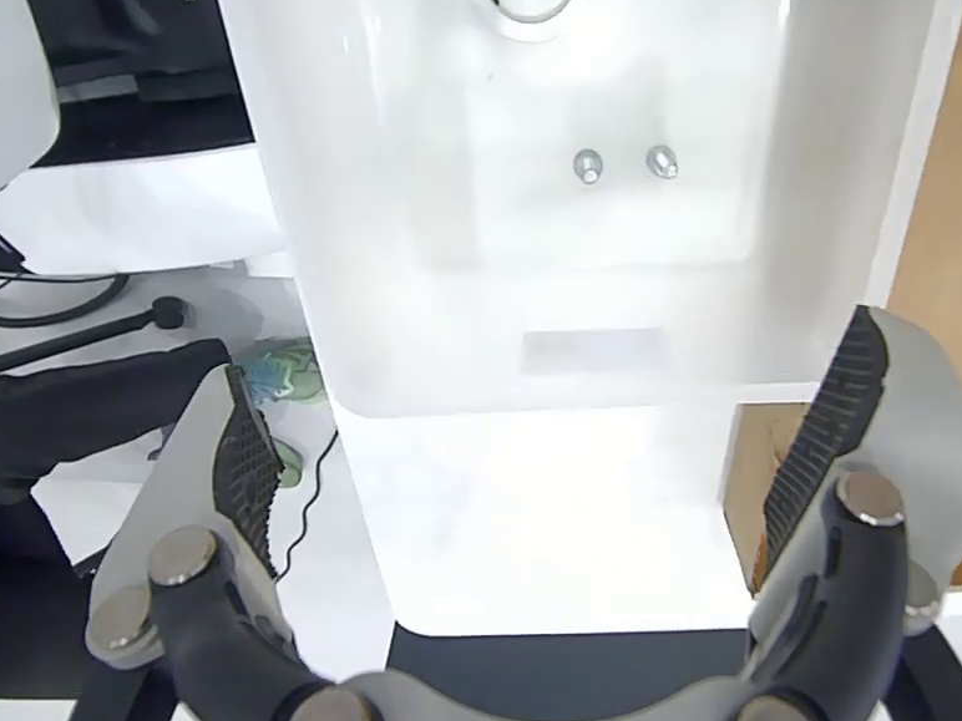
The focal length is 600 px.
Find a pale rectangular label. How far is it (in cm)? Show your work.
Position in the image: (591, 349)
Endpoints: (522, 353), (665, 351)
Size in the image = sqrt((665 - 522)^2 + (353 - 351)^2) = 143 px
Physical size: about 5.9 cm
Depth = focal length * physical size / size in the image = 600 * 5.9 / 143 = 24.8 cm
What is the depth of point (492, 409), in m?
0.22
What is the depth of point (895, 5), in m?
0.17
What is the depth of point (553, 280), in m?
0.30
